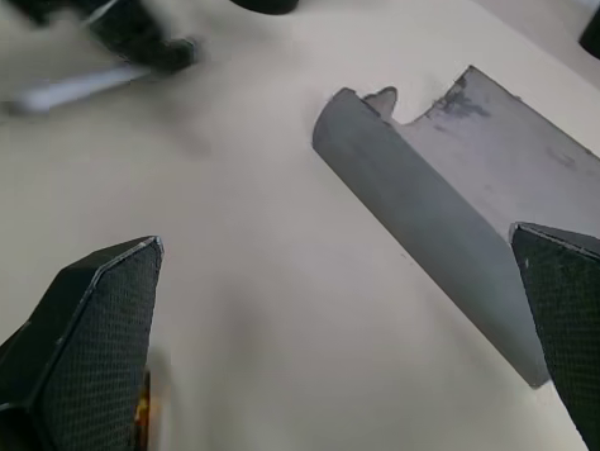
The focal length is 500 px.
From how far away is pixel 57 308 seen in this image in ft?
0.22

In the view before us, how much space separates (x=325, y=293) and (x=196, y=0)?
22.7 centimetres

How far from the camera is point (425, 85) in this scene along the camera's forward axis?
32.3 centimetres

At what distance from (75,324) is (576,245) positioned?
3.07 inches

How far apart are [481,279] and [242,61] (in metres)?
0.18

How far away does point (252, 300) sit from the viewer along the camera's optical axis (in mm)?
176

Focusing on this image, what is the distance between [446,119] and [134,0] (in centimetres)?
17.9

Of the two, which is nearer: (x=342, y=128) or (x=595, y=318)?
(x=595, y=318)

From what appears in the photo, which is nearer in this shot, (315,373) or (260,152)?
(315,373)

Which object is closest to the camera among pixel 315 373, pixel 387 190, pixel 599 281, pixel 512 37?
pixel 599 281

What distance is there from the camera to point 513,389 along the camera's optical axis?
182 millimetres

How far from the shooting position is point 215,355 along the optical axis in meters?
0.16

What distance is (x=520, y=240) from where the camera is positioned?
0.10 metres

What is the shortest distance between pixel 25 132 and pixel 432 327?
17.9cm

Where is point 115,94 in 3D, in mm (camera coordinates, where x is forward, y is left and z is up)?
(230, 86, 61)

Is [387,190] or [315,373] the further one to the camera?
[387,190]

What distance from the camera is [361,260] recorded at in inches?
8.15

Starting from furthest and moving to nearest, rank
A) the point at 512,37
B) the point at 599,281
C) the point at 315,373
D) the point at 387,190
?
the point at 512,37
the point at 387,190
the point at 315,373
the point at 599,281

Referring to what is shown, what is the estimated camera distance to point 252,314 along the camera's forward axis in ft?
0.56

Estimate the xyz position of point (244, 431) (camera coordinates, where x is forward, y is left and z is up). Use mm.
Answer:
(146, 16, -60)

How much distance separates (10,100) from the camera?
0.21 m

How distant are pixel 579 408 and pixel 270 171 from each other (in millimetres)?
166

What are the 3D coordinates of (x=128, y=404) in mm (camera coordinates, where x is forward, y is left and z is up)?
(80, 28, -29)
